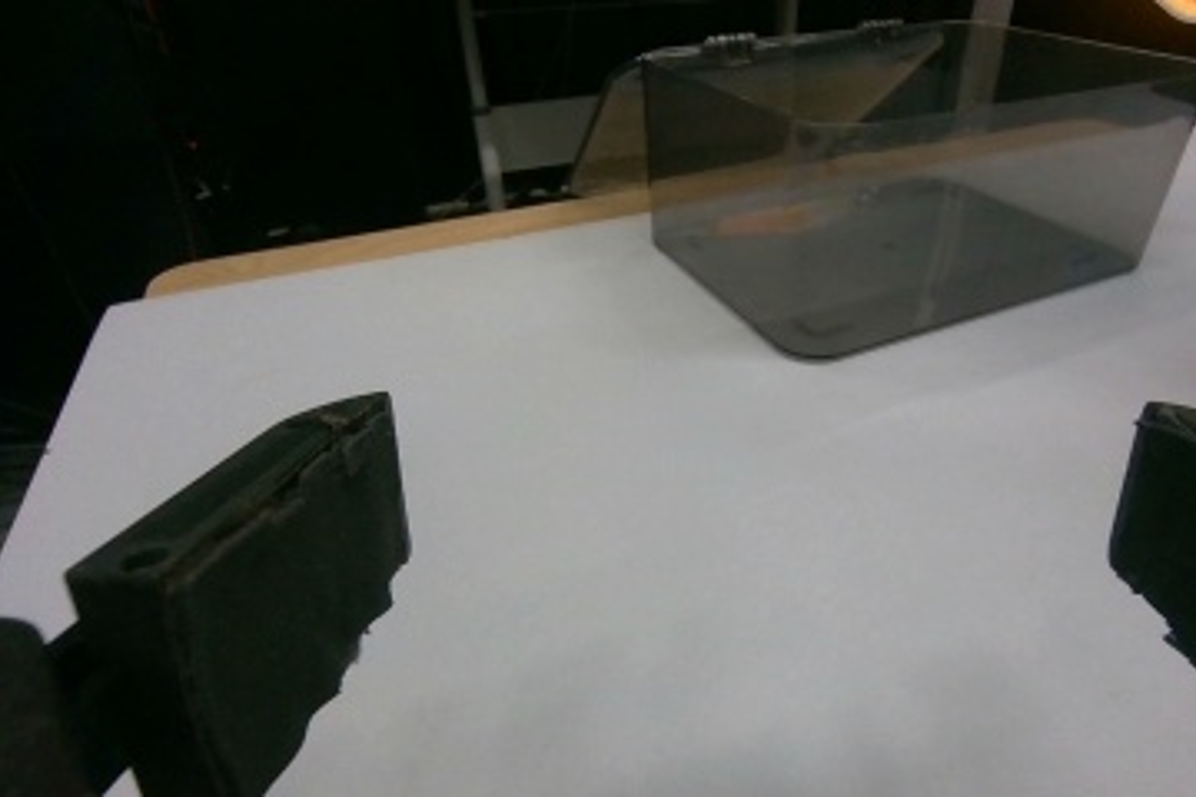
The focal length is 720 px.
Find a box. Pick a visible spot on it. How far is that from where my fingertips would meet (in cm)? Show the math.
Where the fingertips would meet: pixel (752, 447), depth ≈ 11.4 cm
Box: pixel (908, 174), depth ≈ 27.5 cm
Forward = object depth − fingertip depth = 27.5 − 11.4 = 16.1 cm
Right of the fingertips ≈ 7.3 cm
Down from the fingertips ≈ -9.4 cm
Distance = √(forward² + right² + down²) = √(16.1² + 7.3² + (-9.4)²) = 20.0 cm
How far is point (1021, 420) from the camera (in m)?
0.28
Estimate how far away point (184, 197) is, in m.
1.23
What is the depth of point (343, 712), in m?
0.18
